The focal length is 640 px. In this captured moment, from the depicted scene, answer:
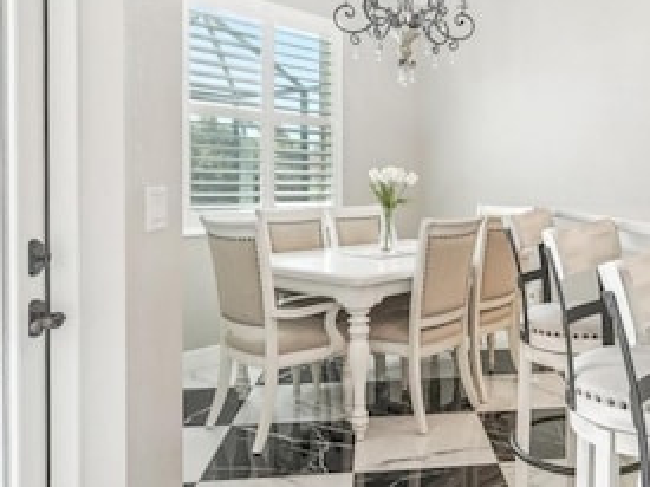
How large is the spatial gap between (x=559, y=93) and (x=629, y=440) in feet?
11.3

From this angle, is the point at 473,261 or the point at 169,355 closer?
the point at 169,355

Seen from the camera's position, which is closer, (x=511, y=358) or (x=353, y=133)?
(x=511, y=358)

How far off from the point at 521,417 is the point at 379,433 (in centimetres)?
112

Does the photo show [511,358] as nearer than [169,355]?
No

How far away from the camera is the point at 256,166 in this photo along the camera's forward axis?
15.3 ft

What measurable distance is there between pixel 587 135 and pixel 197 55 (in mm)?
2618

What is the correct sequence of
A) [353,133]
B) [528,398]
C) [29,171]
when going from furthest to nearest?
[353,133] > [528,398] > [29,171]

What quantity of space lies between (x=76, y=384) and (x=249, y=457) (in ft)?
4.45

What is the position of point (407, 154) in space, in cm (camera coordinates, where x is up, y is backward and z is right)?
(78, -553, 75)

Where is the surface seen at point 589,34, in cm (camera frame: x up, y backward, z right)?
(144, -398, 181)

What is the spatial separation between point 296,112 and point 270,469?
2760 millimetres

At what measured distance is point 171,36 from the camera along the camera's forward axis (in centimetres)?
200

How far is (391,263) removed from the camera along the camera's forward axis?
10.8 feet

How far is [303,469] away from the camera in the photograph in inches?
111

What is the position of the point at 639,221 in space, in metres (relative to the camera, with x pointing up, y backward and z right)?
(0.07, -1.92, 1.02)

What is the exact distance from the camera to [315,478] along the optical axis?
2.71m

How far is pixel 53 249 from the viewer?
172 centimetres

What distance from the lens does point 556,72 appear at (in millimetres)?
4254

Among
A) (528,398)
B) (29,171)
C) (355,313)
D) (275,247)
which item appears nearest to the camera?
(29,171)

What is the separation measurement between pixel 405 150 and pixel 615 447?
437 cm

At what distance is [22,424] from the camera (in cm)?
170

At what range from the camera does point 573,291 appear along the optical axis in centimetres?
371
